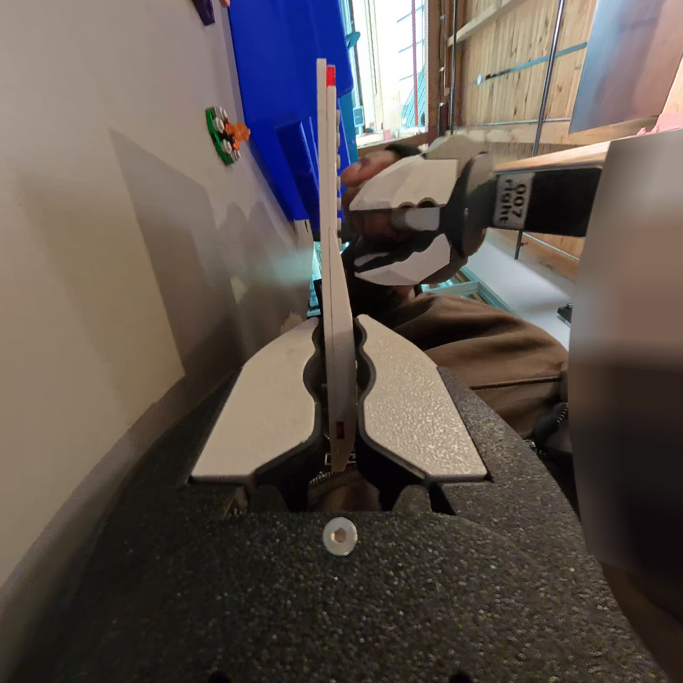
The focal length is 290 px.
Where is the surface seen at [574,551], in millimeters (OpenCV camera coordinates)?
(42, 38, 51)

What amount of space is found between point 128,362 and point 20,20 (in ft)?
0.296

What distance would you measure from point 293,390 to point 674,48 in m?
2.827

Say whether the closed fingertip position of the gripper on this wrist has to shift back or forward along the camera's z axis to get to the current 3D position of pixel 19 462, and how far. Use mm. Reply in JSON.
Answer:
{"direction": "back", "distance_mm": 88}

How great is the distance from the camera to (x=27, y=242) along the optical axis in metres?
0.065

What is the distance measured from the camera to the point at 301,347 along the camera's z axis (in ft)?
0.344

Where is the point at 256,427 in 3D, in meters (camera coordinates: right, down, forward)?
(-0.022, 0.022, 0.074)

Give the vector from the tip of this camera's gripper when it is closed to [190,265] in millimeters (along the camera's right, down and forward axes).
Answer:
(-68, -25, -13)

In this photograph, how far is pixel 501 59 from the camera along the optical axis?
11.878ft

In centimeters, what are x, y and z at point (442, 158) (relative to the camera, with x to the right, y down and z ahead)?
(6.4, -11.6, 18.1)

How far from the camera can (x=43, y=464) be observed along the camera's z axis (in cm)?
6.0

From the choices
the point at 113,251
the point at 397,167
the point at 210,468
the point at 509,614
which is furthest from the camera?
the point at 397,167

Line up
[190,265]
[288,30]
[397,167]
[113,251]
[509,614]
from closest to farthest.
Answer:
[509,614], [113,251], [190,265], [397,167], [288,30]

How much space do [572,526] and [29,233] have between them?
0.429 ft

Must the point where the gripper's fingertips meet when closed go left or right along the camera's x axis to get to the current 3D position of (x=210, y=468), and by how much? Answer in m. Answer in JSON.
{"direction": "left", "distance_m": 0.029}

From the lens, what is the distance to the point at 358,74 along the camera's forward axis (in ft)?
16.227

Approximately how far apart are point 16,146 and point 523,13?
5216mm

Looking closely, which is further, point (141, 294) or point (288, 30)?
point (288, 30)

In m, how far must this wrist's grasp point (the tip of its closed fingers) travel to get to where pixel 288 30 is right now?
0.299

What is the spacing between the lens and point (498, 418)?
0.251ft

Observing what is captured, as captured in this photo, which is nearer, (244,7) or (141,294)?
(141,294)

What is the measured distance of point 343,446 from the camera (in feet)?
0.386

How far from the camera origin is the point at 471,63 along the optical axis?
4.195 meters

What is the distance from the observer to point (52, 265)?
0.069m

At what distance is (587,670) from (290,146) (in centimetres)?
34.5

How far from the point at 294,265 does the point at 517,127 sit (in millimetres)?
4467

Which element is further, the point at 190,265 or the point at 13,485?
the point at 190,265
